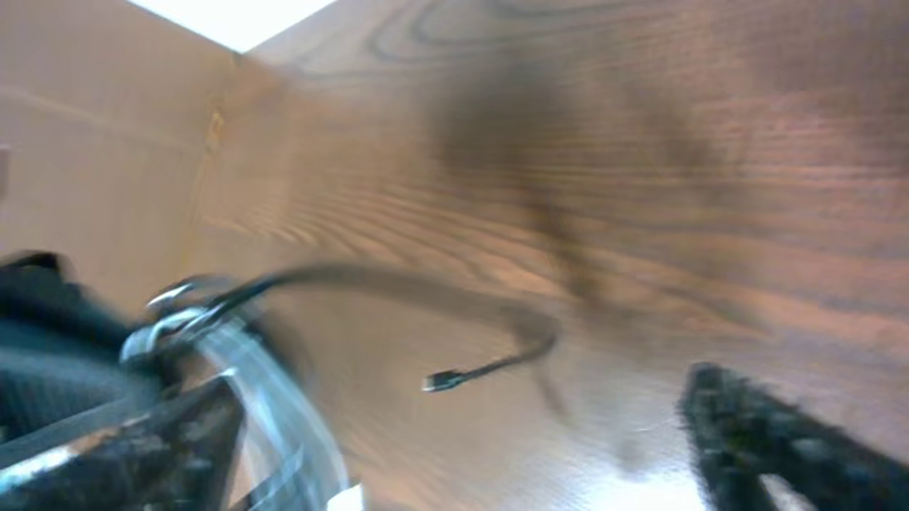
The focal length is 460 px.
How far is the black plug at 441,382 from the end effector fingertips?
a. 17.1 centimetres
b. 28.1 centimetres
c. 6.3 centimetres
d. 10.4 centimetres
Answer: b.
